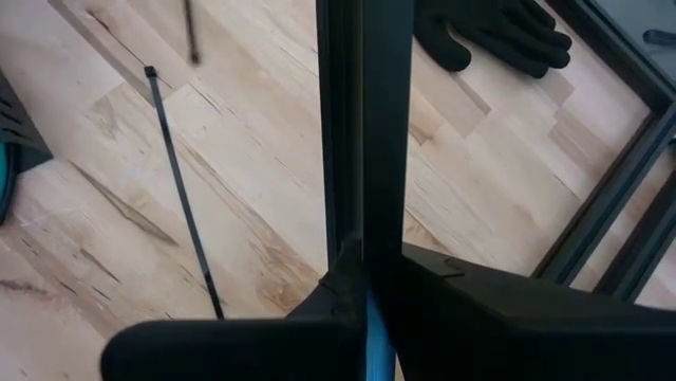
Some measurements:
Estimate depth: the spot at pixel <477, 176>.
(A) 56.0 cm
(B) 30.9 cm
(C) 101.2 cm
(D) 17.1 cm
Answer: B
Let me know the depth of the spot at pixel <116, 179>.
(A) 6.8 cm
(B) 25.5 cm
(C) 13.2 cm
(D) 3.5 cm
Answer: B
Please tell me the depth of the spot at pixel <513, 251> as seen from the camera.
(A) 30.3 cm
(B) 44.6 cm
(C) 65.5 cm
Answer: A
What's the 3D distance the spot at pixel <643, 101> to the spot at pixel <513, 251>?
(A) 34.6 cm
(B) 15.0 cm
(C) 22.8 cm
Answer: C
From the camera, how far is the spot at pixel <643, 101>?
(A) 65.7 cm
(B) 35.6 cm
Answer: B
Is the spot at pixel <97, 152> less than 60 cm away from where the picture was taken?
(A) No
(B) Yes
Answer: B
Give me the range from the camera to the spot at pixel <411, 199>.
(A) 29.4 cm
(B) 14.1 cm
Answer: A
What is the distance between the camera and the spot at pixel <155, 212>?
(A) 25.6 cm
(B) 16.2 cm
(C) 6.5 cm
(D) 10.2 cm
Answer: A
